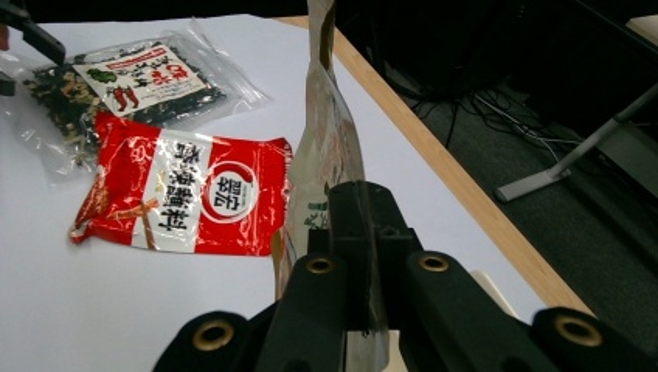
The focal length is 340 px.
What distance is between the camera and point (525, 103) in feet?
6.467

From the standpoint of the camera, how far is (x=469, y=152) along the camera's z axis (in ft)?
5.272

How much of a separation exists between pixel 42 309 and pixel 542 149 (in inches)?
79.89

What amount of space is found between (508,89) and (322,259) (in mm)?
2307

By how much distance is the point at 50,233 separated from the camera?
0.317 meters

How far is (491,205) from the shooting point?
501mm

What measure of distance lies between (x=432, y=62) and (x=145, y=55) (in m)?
1.456

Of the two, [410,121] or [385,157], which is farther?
[410,121]

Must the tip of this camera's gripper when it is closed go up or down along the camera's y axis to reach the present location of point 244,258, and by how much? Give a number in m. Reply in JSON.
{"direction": "down", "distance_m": 0.068}

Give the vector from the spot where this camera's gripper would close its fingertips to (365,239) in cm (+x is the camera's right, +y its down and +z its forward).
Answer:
(-0.1, 0.6, -3.6)

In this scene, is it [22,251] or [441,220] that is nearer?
[22,251]

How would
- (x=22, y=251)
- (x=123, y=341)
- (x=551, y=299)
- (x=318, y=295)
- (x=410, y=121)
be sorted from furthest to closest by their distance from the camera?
(x=410, y=121) → (x=551, y=299) → (x=22, y=251) → (x=123, y=341) → (x=318, y=295)

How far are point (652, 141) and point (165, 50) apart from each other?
1684 mm

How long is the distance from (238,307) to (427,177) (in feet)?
1.003

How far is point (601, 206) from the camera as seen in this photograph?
159.6cm

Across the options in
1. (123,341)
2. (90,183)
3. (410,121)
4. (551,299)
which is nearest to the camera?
(123,341)

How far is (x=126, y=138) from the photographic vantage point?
0.357 metres

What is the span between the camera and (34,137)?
361mm

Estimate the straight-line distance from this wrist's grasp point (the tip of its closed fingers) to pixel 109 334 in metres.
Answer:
0.283

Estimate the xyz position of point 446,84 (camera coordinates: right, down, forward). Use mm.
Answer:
(579, -500, 1655)

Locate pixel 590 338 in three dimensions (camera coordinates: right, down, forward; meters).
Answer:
(0.040, 0.023, 0.051)

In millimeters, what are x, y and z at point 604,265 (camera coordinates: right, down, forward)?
(1141, 331, 1384)

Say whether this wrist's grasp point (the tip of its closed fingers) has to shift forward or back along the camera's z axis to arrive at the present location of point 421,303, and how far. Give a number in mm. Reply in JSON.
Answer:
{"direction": "back", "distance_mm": 50}

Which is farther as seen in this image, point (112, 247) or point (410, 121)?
point (410, 121)

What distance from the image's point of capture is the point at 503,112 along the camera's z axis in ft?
6.074

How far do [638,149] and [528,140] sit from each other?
1.641 ft

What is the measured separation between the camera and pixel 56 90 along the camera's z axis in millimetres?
386
